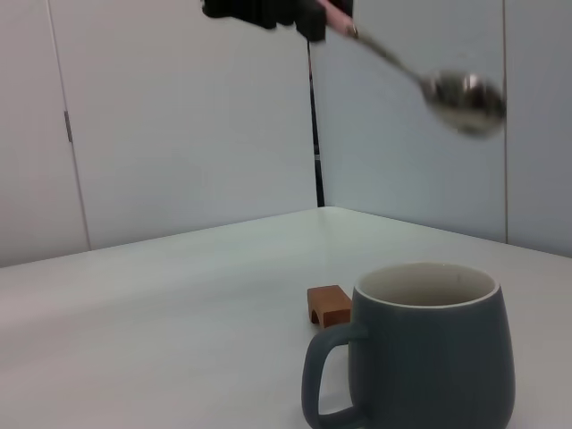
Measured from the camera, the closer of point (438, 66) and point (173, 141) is point (438, 66).
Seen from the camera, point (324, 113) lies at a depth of 97.2 cm.
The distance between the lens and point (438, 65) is 72.5 cm.
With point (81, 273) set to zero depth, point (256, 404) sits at -35.0 cm.
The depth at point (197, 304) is 55.7 cm.
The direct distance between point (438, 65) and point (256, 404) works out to 53.6 cm.
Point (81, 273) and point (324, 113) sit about 49.6 cm from each other.
